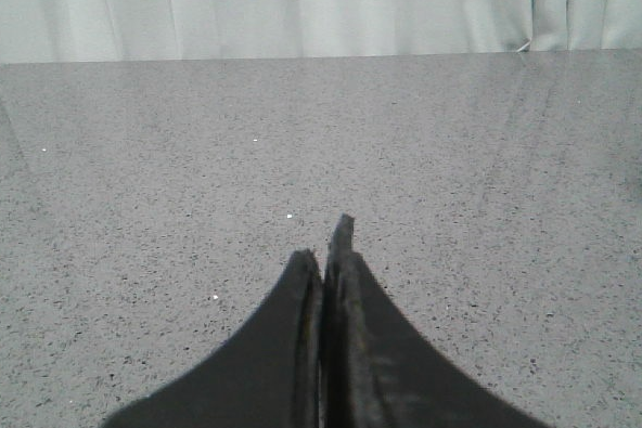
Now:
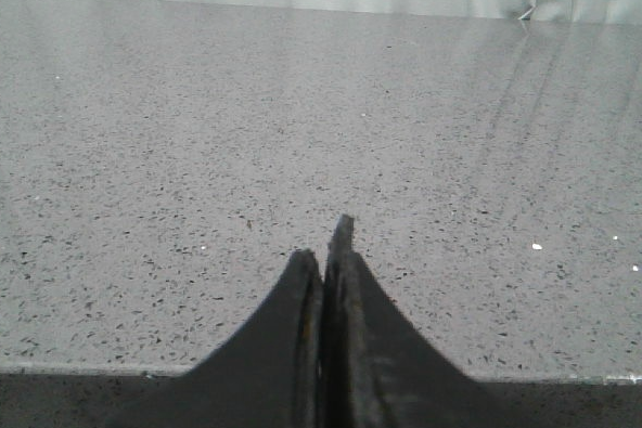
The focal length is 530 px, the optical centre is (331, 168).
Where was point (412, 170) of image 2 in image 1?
[414, 260]
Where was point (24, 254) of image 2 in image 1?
[112, 376]
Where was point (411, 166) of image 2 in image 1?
[413, 255]
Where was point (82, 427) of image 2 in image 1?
out of view
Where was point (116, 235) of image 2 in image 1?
[179, 352]
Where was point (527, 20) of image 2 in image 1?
[526, 51]
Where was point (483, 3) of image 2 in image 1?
[482, 38]
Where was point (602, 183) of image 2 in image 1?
[577, 264]
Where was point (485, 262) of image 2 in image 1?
[472, 361]
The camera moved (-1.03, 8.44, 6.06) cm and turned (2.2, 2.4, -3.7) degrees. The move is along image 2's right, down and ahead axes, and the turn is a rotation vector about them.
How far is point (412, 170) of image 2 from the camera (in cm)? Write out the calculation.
Same point in image 1: (414, 260)
Lens distortion: small
With the camera's turn undone = (414, 260) rotated by (-2.2, -2.4, 3.7) degrees = (385, 285)
Parallax in y = 285 − 170 = 115 px
Pixels from centre = 285 − 168 = 117 px
Depth = (focal length × move down − pixels from centre × move ahead) / parallax = (530 × 8.44 − 117 × 6.06) / 115 = (4473.2 − 709.02) / 115 = 3764.18 / 115 = 32.7 cm
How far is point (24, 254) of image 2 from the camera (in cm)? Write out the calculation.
Same point in image 1: (112, 376)
Lens distortion: small
With the camera's turn undone = (112, 376) rotated by (-2.2, -2.4, 3.7) degrees = (68, 388)
Parallax in y = 388 − 254 = 134 px
Pixels from centre = 388 − 168 = 220 px
Depth = (focal length × move down − pixels from centre × move ahead) / parallax = (530 × 8.44 − 220 × 6.06) / 134 = (4473.2 − 1333.2) / 134 = 3140 / 134 = 23.4 cm
